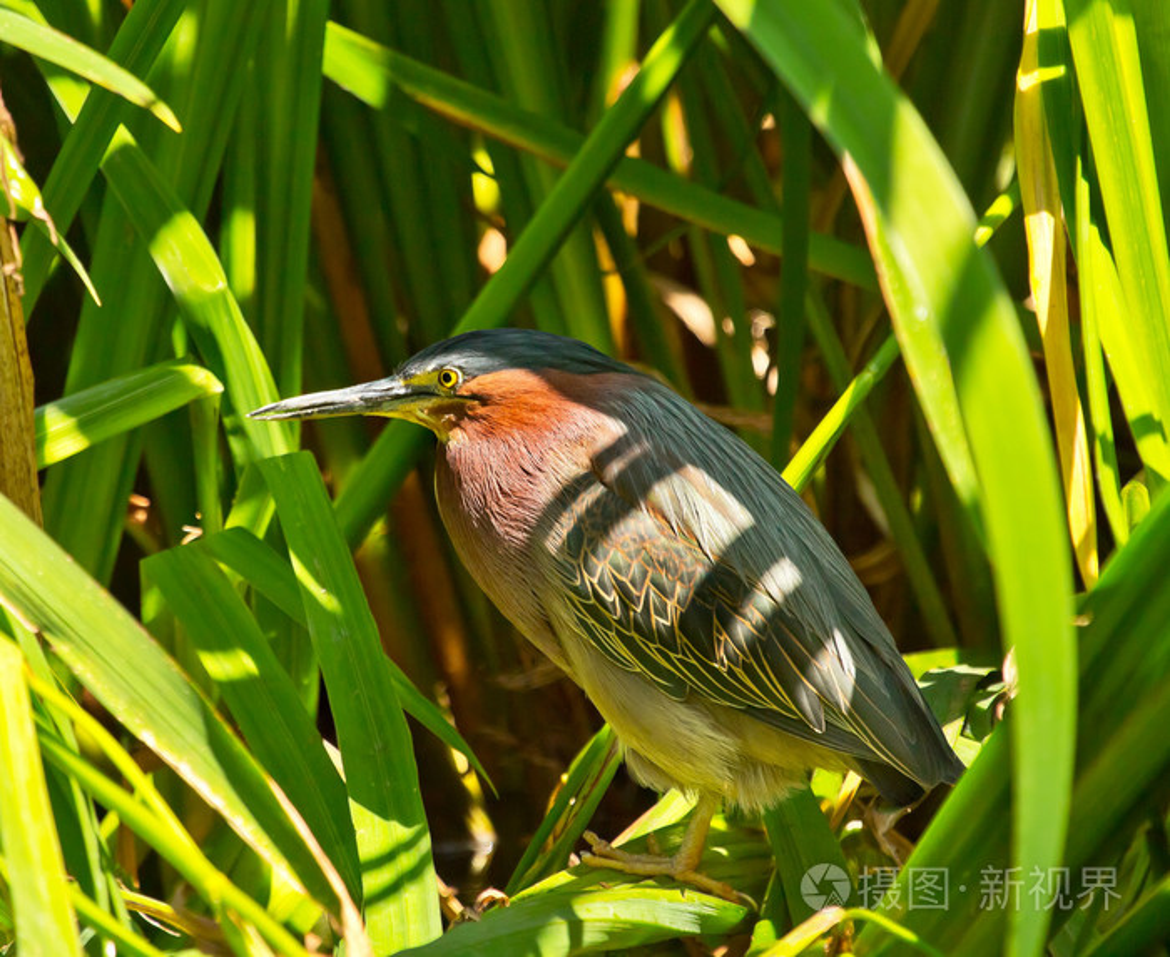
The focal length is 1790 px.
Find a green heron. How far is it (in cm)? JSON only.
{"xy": [659, 575], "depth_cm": 64.4}
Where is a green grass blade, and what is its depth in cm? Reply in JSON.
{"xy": [565, 144], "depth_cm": 70.4}
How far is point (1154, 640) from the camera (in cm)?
47.8
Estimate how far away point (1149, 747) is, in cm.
48.4
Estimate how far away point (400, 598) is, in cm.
82.0
